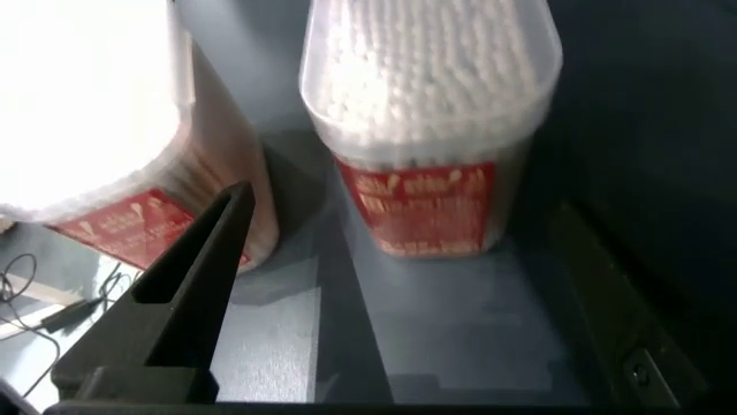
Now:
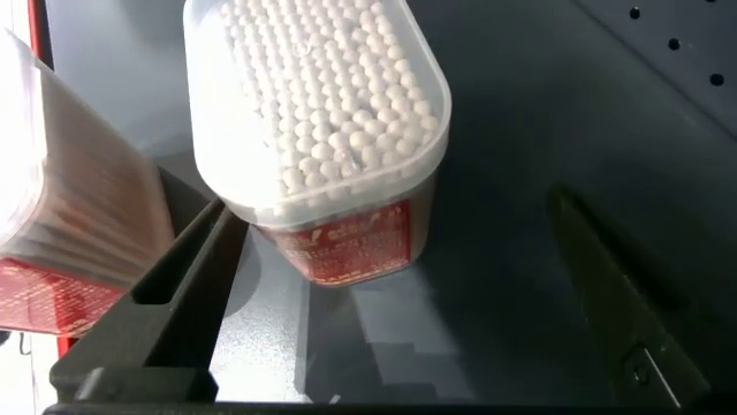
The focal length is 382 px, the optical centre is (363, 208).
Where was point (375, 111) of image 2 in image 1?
[478, 70]
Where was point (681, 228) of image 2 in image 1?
out of view
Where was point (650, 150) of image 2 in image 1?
out of view
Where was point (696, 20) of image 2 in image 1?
out of view
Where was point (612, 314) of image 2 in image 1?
on the gripper
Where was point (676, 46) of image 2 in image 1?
out of view
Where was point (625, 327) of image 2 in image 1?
on the gripper
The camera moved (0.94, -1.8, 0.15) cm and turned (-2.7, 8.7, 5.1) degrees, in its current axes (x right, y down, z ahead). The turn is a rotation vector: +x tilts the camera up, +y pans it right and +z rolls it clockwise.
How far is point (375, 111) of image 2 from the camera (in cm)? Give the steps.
Match in image 1: (478, 70)
Lens distortion: small
Without the rotation = (478, 70) rotated by (2.7, -8.7, -5.1) degrees = (405, 47)
Disparity in y = 47 - 111 = -64 px
Pixels from centre = 47 - 208 = -161 px
Depth = (focal length · move down - pixels from centre · move ahead) / disparity = (382 · (-1.8) - (-161) · 0.15) / (-64) = (-687.6 - (-24.15)) / (-64) = -663.45 / (-64) = 10.4 cm
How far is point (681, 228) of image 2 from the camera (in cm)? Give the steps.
Match in image 1: out of view, so can't triangulate
Depth ≈ 14.5 cm
